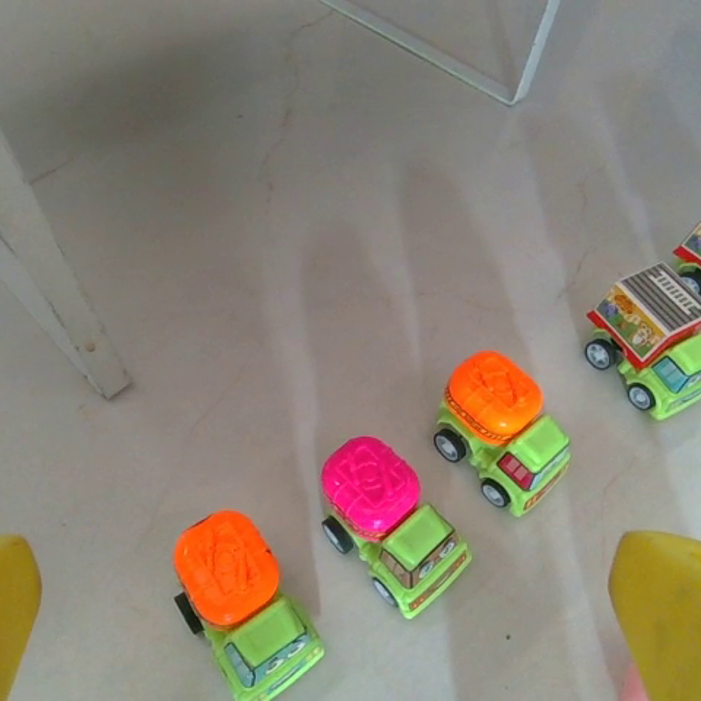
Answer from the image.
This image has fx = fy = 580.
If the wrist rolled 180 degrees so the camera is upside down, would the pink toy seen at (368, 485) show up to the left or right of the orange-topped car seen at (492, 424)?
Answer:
Right
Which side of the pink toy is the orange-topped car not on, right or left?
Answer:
Left
